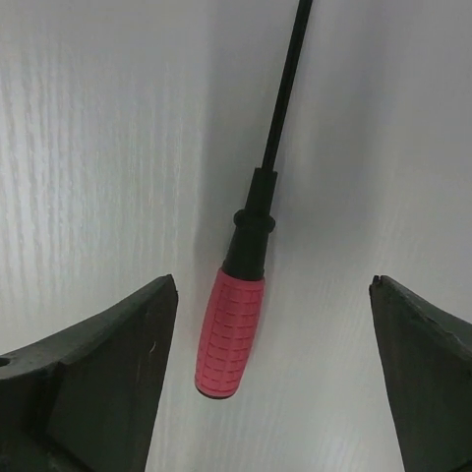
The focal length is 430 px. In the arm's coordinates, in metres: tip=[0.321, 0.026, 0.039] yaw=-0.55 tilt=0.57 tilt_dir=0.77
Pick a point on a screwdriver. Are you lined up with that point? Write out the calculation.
Screwdriver: pixel (234, 305)
Spot straight below the gripper: (265, 265)
Gap right in the picture ≈ -0.013 m
Gap up in the picture ≈ -0.014 m
Picture right, in the arm's axes = (cos(yaw), sin(yaw)) = (cos(-0.55), sin(-0.55)) = (0.853, -0.523)
Picture up, in the arm's axes = (-sin(yaw), cos(yaw)) = (0.523, 0.853)
Move = gap right × picture right + gap up × picture up = -0.013 × (0.853, -0.523) + (-0.014) × (0.523, 0.853) = (-0.018, -0.005) m
Target = tip + move = (0.321, 0.026) + (-0.018, -0.005) = (0.303, 0.021) m
Length of the move = √((-0.018)² + (-0.005)²) = 0.019 m
Lined up (within 0.02 m)? 0.019 < 0.02, so yes
